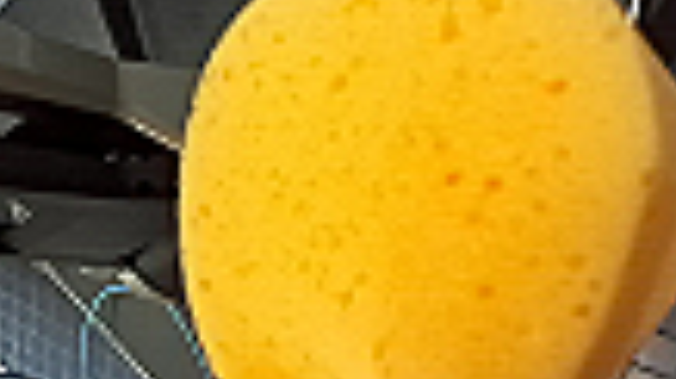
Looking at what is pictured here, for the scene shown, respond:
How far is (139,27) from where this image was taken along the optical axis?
20.79 inches

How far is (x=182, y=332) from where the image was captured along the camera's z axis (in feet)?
1.66

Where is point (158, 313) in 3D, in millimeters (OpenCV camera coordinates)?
(-172, 119, 518)

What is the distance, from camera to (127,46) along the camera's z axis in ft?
1.68

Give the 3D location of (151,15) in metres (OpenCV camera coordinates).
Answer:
(-0.179, -0.168, 0.522)

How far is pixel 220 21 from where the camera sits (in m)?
0.48

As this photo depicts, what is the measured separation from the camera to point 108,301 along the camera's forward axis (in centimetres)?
54.6

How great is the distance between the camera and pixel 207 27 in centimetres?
49.2

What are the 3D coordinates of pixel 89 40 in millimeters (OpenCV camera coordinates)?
(-234, -140, 510)

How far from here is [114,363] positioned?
41.07 inches

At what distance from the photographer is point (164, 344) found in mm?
518

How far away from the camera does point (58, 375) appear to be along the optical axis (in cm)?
113.4
